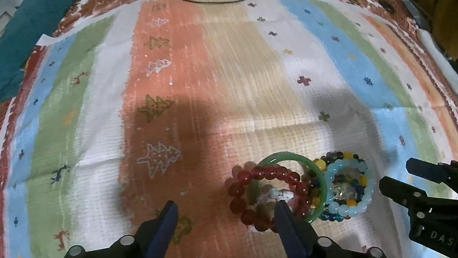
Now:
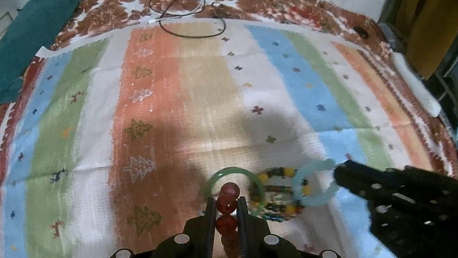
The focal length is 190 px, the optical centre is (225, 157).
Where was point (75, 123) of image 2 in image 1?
[77, 108]
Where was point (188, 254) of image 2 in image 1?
on the gripper
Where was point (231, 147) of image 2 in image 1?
[280, 127]
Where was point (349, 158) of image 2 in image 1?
[402, 141]
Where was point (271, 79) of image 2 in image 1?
[311, 46]
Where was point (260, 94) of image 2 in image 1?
[303, 62]
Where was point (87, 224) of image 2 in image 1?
[95, 235]
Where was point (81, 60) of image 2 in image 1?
[85, 40]
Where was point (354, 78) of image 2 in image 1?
[390, 52]
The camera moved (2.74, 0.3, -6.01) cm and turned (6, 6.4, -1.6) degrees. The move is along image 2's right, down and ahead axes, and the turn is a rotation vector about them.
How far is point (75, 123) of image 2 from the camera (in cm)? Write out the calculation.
In image 1: (77, 108)
Lens distortion: too large to triangulate
Depth ≈ 24.1 cm
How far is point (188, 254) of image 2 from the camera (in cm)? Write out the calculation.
In image 1: it moves with the camera, so can't triangulate
Depth ≈ 7.0 cm
